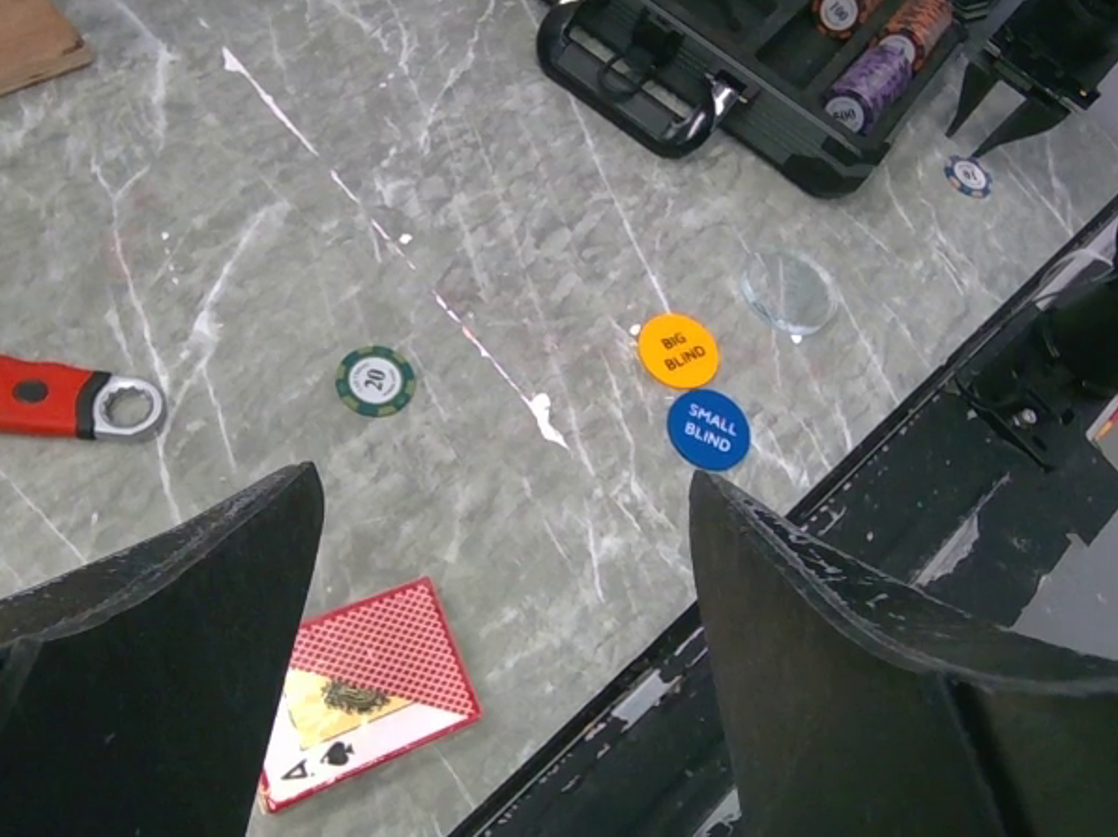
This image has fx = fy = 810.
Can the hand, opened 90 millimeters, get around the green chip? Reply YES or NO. YES
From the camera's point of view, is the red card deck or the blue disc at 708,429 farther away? It's the blue disc.
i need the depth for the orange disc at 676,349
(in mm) I'd say 471 millimeters.
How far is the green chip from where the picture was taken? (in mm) It's roughly 418 millimeters from the lens.
